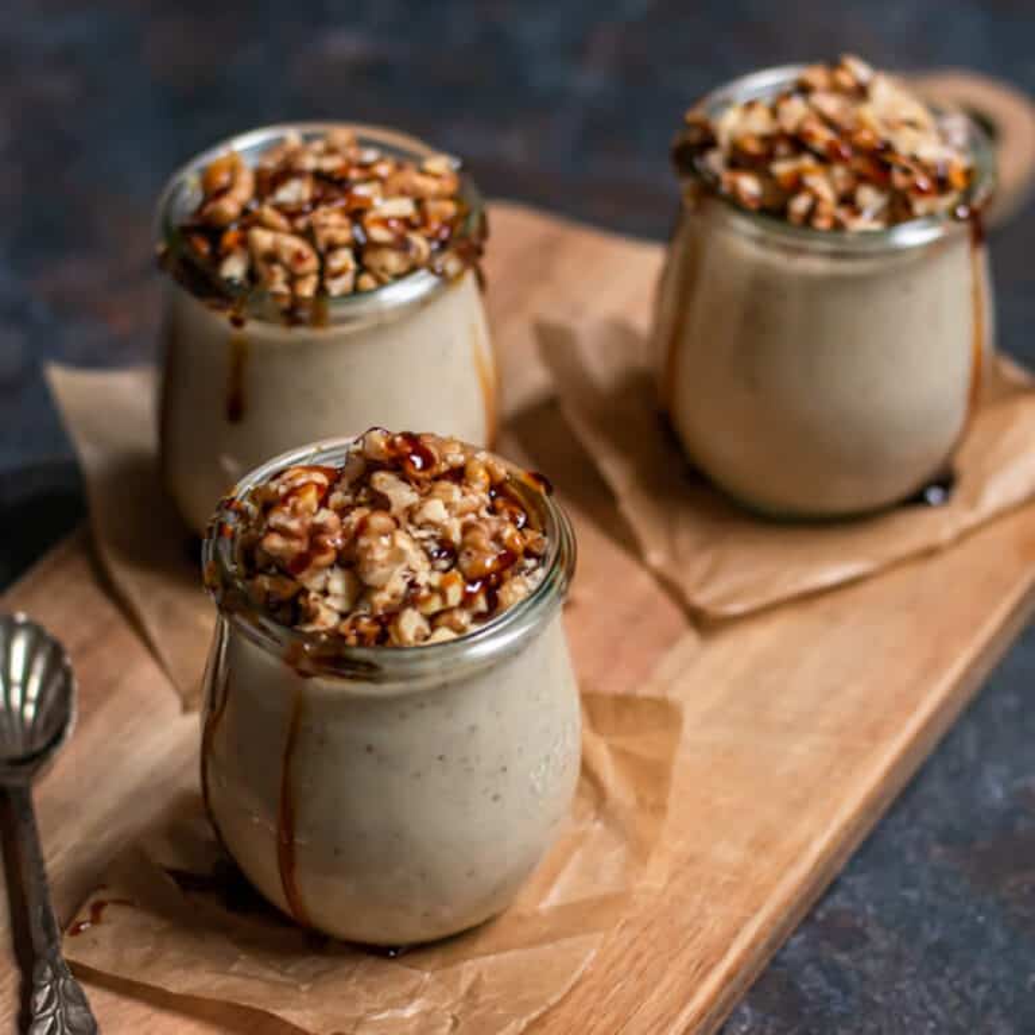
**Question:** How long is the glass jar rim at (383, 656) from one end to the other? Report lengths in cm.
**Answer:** Around 6.3 centimetres long.

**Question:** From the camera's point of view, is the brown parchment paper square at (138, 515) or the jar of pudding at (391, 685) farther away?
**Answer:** The brown parchment paper square lies farther out.

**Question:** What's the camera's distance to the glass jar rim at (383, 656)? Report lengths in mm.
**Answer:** It's roughly 516 millimetres from the lens.

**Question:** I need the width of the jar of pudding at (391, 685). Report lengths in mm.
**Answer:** I'd say 67 millimetres.

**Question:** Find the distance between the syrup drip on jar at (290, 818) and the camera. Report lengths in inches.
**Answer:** Depth: 21.3 inches.

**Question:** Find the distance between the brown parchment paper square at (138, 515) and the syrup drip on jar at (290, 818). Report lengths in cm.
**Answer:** About 15.7 centimetres, straight-line.

